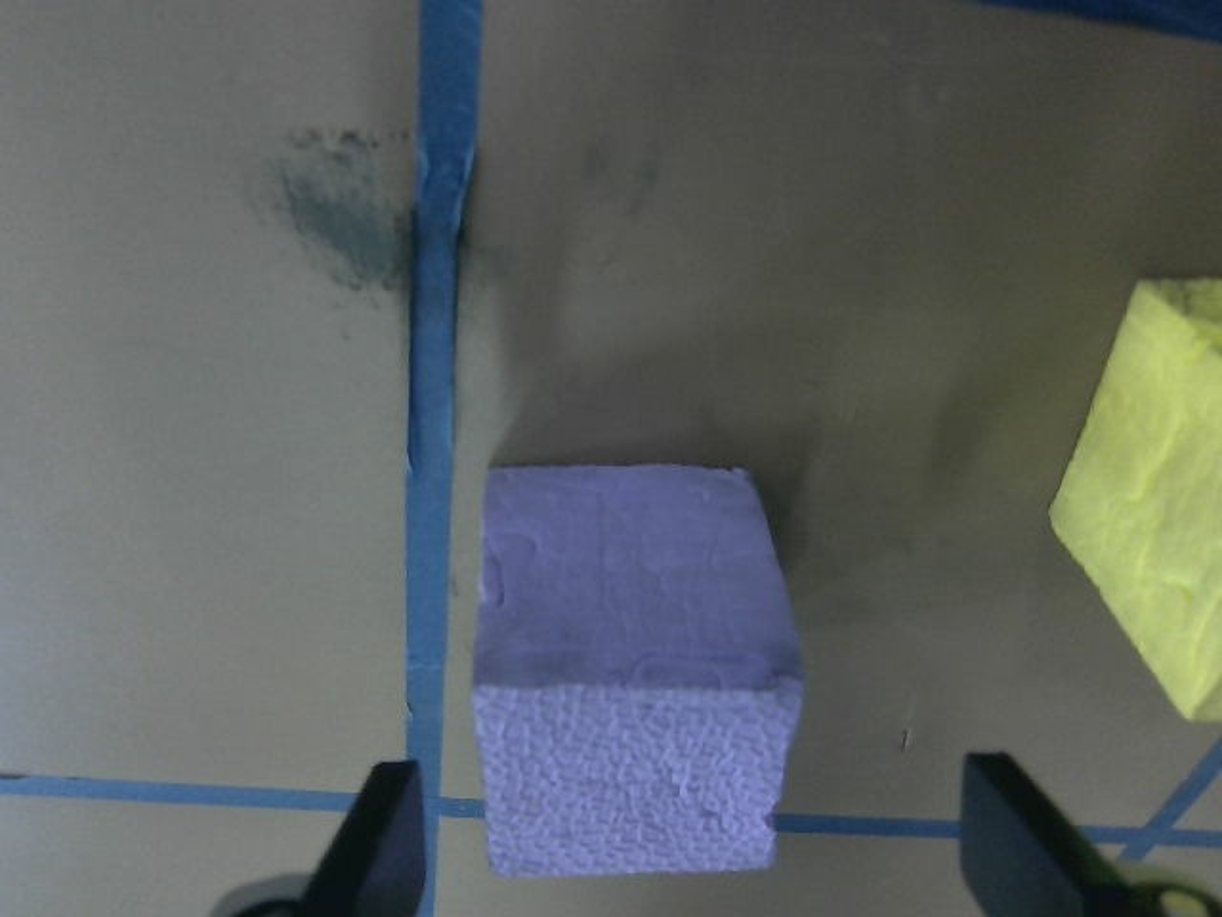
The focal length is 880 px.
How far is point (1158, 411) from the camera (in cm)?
17.0
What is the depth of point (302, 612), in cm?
21.9
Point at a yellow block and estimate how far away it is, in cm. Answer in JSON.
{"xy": [1135, 514], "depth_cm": 17.8}
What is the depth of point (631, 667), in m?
0.149
